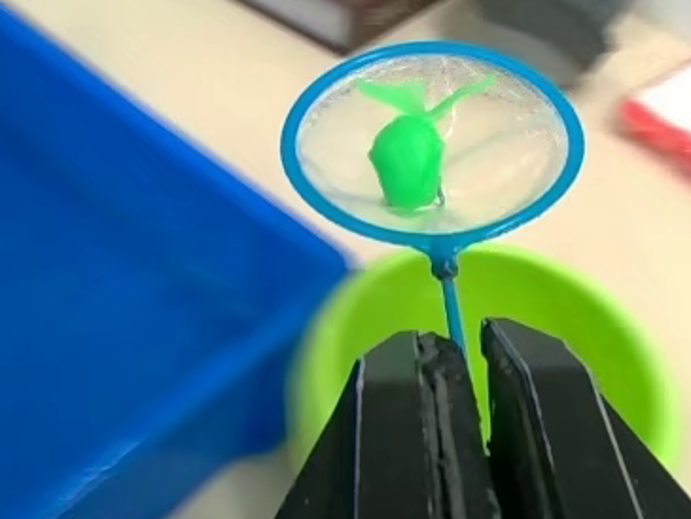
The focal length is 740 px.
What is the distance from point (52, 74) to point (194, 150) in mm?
82

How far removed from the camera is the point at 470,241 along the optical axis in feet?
0.535

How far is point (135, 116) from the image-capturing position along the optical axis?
0.990 feet

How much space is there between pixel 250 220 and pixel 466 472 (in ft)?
0.726

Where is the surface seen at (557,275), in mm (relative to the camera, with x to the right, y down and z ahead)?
(73, 6, 251)

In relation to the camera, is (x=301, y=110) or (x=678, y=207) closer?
(x=301, y=110)

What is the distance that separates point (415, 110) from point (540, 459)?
5.22 inches

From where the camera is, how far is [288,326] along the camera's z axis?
247 millimetres

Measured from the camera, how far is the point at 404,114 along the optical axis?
18.4 centimetres

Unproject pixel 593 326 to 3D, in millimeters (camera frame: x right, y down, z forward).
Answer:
(86, 23, 250)

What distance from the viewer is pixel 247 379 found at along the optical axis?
24.1cm

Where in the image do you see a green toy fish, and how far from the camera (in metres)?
(406, 158), 0.175 metres

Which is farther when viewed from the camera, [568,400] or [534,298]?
[534,298]

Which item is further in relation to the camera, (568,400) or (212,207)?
(212,207)

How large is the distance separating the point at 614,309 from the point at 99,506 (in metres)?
0.170

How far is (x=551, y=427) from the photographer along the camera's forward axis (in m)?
0.066

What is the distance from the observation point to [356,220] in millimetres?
167

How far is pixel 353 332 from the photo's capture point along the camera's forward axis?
9.48 inches
